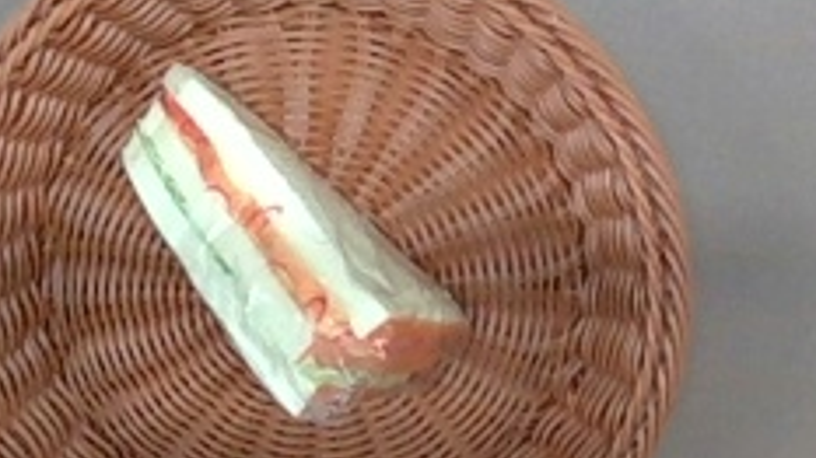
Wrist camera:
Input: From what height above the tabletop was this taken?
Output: 0.554 m
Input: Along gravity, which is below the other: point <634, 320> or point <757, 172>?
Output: point <757, 172>
